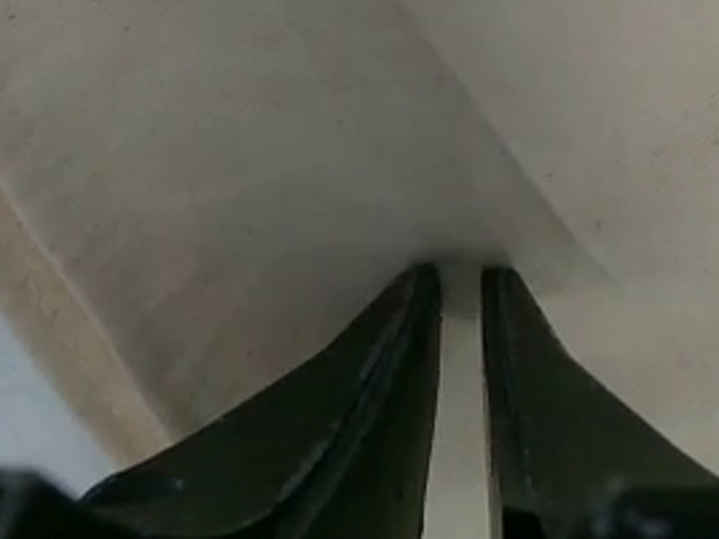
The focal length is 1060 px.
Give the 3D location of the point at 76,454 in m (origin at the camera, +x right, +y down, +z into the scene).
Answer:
(-0.041, 0.027, 0.164)

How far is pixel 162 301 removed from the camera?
144 mm

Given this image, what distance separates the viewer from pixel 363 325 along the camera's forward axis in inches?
4.66

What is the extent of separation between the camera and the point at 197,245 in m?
0.138

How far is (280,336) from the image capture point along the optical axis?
0.492ft

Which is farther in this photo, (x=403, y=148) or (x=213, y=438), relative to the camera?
(x=403, y=148)

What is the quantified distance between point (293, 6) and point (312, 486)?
2.34 inches

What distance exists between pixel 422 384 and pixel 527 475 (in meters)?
0.057

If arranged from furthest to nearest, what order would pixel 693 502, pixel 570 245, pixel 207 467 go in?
pixel 570 245
pixel 207 467
pixel 693 502

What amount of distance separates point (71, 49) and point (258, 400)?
0.047 m

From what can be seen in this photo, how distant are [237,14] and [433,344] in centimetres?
4.9

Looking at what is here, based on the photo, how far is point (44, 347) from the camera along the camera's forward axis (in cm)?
14.7

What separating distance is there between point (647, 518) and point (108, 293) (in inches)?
4.59

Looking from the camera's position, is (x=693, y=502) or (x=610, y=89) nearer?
(x=693, y=502)

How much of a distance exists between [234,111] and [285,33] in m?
0.012

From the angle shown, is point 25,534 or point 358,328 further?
point 358,328

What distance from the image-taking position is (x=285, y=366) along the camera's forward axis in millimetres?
153

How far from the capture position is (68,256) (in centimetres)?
13.7

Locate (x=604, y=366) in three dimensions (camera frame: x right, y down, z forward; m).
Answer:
(0.038, 0.015, 0.161)

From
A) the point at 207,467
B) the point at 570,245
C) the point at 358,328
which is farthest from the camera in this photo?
the point at 570,245

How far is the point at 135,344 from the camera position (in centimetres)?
14.8

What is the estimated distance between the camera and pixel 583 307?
0.500 ft

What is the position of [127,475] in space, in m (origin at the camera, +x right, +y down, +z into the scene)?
(-0.017, 0.015, 0.081)
